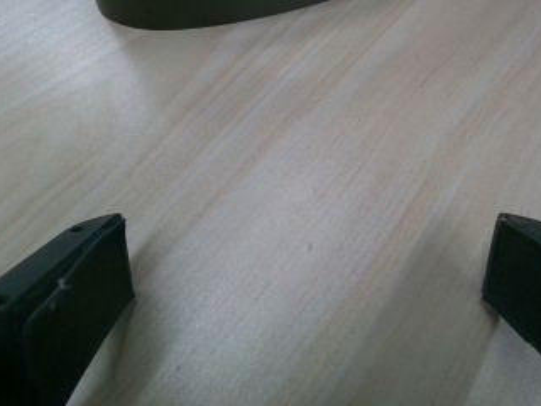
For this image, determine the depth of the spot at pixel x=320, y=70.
14.0 cm

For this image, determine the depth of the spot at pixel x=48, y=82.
14.0 cm

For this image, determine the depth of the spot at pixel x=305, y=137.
12.6 cm

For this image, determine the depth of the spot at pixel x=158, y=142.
12.6 cm

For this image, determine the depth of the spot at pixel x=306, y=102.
13.3 cm

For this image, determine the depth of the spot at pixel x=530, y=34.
14.9 cm

